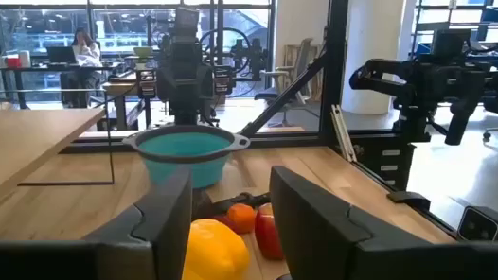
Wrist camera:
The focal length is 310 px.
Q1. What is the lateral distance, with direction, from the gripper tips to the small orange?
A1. right: 33 millimetres

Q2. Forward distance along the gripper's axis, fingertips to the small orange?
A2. about 258 millimetres

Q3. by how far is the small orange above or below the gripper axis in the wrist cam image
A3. down: 198 millimetres

